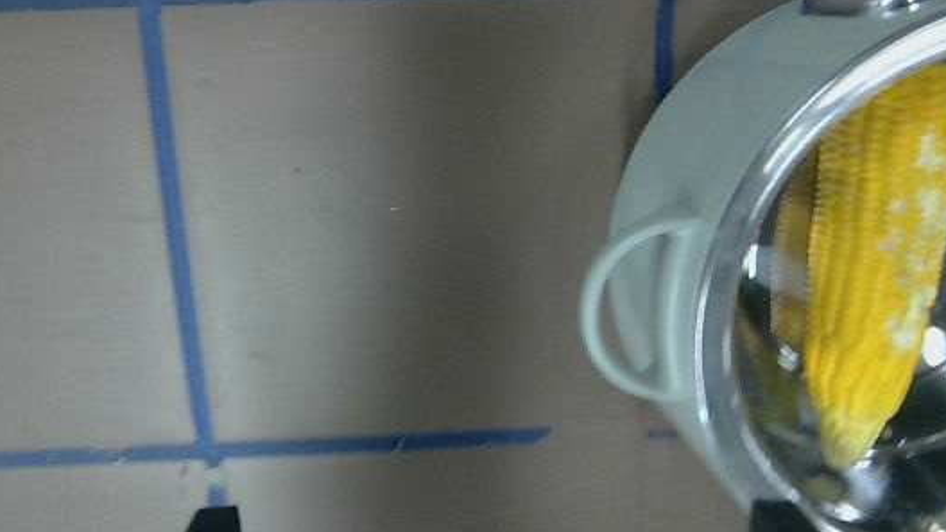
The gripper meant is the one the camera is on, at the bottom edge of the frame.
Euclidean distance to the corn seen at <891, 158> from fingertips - 26.7 cm.
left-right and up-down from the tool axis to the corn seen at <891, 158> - 17.7 cm right, then 6.4 cm up.
